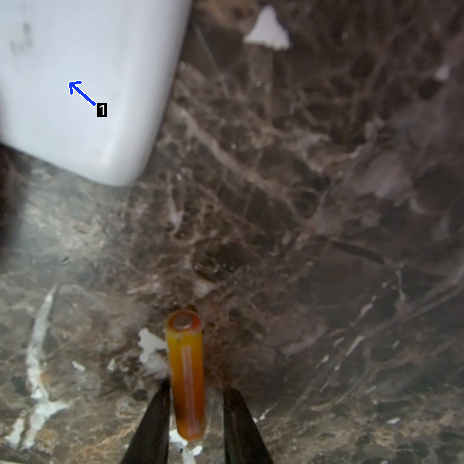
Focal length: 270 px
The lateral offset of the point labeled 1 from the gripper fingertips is 2.3 centimeters left.
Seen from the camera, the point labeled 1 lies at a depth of 5.1 centimeters.
